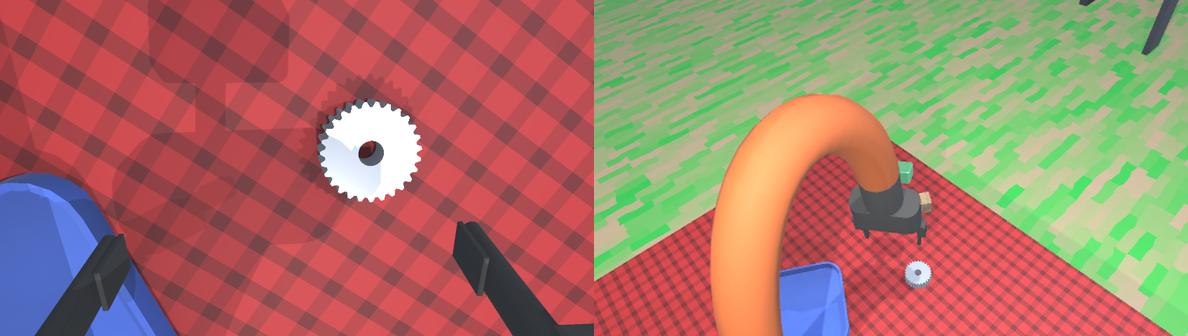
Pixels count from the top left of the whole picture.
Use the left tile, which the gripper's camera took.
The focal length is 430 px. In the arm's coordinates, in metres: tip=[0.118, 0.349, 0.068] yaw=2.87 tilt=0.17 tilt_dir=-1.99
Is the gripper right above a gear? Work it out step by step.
Gear: pixel (386, 155)
Going straight down, the gripper lands at: (283, 151)
Offset right in the picture: about 0.053 m
Offset up in the picture: about -0.001 m
Picture right, in the arm's axes = (cos(yaw), sin(yaw)) = (cos(2.87), sin(2.87)) = (-0.963, 0.268)
Picture up, in the arm's axes = (-sin(yaw), cos(yaw)) = (-0.268, -0.963)
Move = offset right * picture right + offset up * picture up = 0.053 * (-0.963, 0.268) + (-0.001) * (-0.268, -0.963) = (-0.051, 0.015) m
Goal = tip + move = (0.118, 0.349) + (-0.051, 0.015) = (0.067, 0.364) m
Distance to move = sqrt((-0.051)^2 + 0.015^2) = 0.053 m
Lined up (within 0.02 m)? 0.053 >= 0.02, so no
